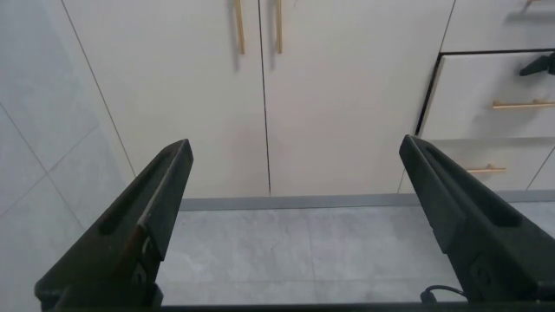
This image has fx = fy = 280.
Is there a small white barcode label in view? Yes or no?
no

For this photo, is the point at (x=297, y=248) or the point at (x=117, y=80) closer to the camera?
the point at (x=117, y=80)

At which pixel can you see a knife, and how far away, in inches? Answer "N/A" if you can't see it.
N/A

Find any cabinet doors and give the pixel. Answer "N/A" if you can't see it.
(x=259, y=87)

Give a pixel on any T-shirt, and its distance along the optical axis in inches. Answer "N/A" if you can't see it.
N/A

